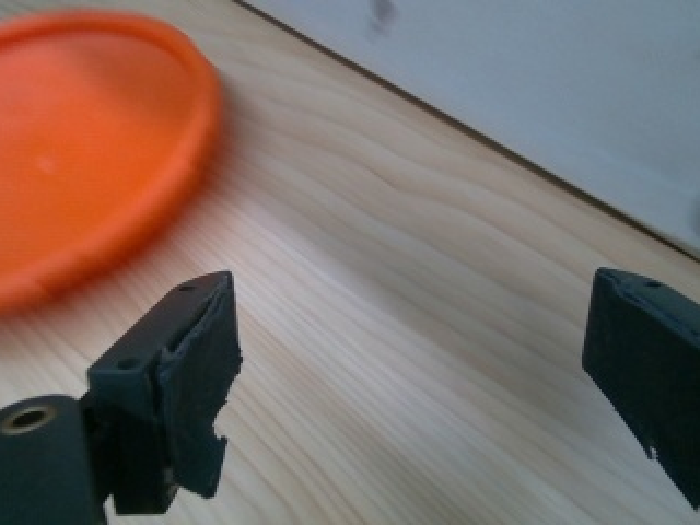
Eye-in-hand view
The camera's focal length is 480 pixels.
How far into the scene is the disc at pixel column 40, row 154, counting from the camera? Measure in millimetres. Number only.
198
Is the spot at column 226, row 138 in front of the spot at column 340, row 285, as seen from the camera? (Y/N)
N
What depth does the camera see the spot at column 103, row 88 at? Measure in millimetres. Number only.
211
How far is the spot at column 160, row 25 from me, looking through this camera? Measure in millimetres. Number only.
209
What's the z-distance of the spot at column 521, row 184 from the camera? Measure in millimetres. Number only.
169
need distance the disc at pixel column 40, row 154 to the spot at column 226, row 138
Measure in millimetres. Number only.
76
